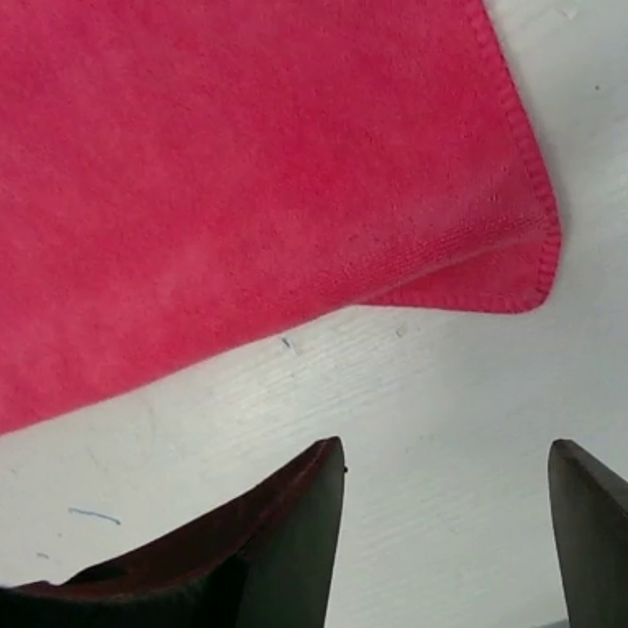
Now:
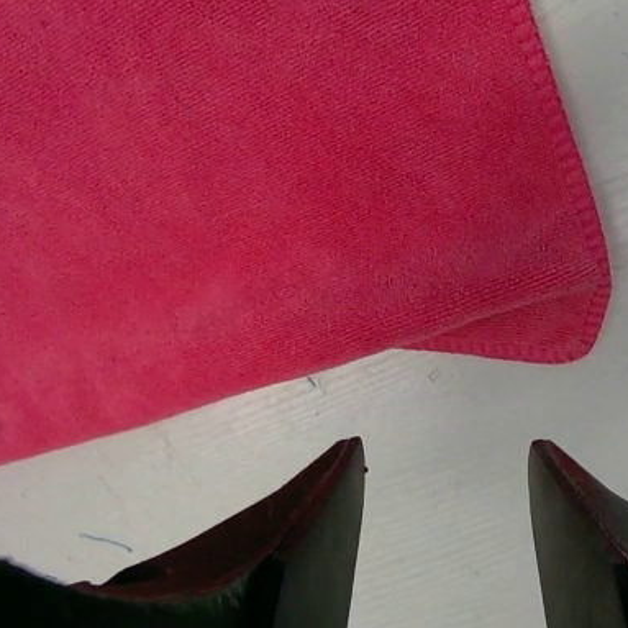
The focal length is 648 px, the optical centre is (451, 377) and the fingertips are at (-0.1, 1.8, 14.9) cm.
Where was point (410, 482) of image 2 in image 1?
[386, 440]
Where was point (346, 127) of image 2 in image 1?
[308, 91]
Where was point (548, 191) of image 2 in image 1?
[496, 144]
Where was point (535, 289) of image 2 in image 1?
[488, 237]
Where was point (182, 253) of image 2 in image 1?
[159, 220]
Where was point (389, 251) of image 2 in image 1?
[351, 208]
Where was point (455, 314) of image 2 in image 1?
[414, 264]
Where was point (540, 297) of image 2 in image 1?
[493, 245]
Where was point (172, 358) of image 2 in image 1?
[153, 322]
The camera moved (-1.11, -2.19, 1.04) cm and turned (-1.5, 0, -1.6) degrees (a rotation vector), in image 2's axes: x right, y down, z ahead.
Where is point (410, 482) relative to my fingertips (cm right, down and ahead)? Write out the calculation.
In image 1: (386, 440)
Lens distortion: small
With the camera's turn undone = (386, 440) rotated by (1.5, 0, 1.6) degrees = (385, 421)
Disparity in y = 421 − 482 = -61 px
Pixels from centre = 421 − 377 = 44 px
Depth = (focal length × move down − pixels from centre × move ahead) ÷ disparity = (648 × (-2.19) − 44 × 1.04) ÷ (-61) = (-1419.12 − 45.76) ÷ (-61) = -1464.88 ÷ (-61) = 24.0 cm
Right of the camera = (x − centre x) × depth ÷ focal length = (410 − 451) × 24.0 ÷ 648 = -1.5 cm
Down from the camera = (y − centre y) × depth ÷ focal length = (482 − 377) × 24.0 ÷ 648 = 3.9 cm
From the fingertips = (right, down, depth) − fingertips = (-1.5, 3.9, 24.0) − (-0.1, 1.8, 14.9) = (-1.4, 2.1, 9.1) cm
Is that point where the fingertips would close? no
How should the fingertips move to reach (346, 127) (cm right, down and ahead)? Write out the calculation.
In image 1: (308, 91)
Lens distortion: small
With the camera's turn undone = (308, 91) rotated by (1.5, 0, 1.6) degrees = (315, 67)
Disparity in y = 67 − 127 = -60 px
Pixels from centre = 67 − 377 = -310 px
Depth = (focal length × move down − pixels from centre × move ahead) ÷ disparity = (648 × (-2.19) − (-310) × 1.04) ÷ (-60) = (-1419.12 − (-322.4)) ÷ (-60) = -1096.72 ÷ (-60) = 18.3 cm
Right of the camera = (x − centre x) × depth ÷ focal length = (346 − 451) × 18.3 ÷ 648 = -3.0 cm
Down from the camera = (y − centre y) × depth ÷ focal length = (127 − 377) × 18.3 ÷ 648 = -7.1 cm
From the fingertips = (right, down, depth) − fingertips = (-3.0, -7.1, 18.3) − (-0.1, 1.8, 14.9) = (-2.9, -8.9, 3.4) cm
Is that point where the fingertips would close? no
